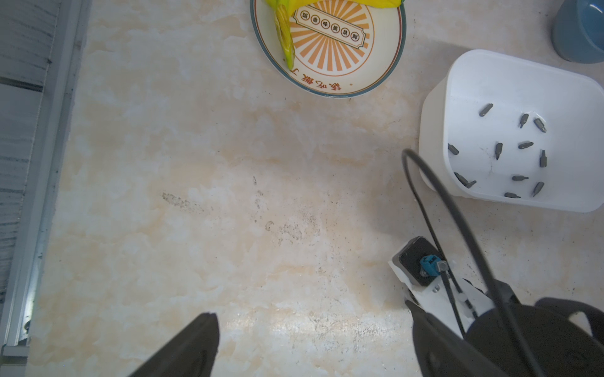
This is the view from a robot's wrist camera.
Q1. What's the distance between the gripper's fingertips and the white storage box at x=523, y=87? In centimeters, please.
A1. My estimate: 39.8 cm.

Q2. How far to the side of the end effector does the patterned bowl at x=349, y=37 lie? In centimeters, please.
A2. Close to 5.8 cm to the right.

Q3. Before grasping, in my camera's picture, do I need to go up or down to point straight at the patterned bowl?
A3. Move up in the image.

Q4. Work out how far the patterned bowl is from the camera's viewpoint. In centimeters, please.
A4. It's 28.4 cm away.

